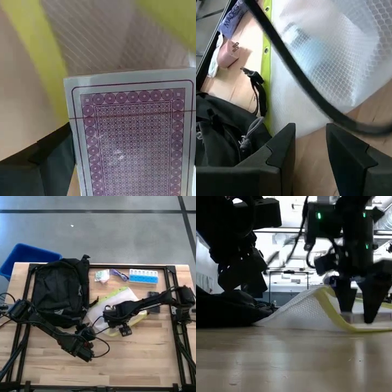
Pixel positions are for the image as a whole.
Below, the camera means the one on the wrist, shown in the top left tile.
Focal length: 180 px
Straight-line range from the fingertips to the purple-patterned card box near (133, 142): 24 millimeters.
